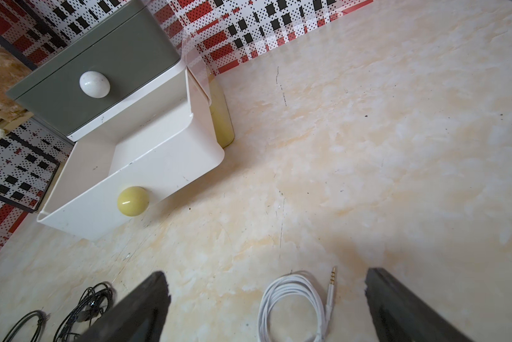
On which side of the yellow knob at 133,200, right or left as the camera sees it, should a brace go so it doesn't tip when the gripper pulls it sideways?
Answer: right
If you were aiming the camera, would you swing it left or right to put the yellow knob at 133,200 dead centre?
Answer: left
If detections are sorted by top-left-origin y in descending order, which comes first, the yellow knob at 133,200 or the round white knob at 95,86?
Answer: the yellow knob
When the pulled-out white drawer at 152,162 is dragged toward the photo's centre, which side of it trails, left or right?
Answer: left
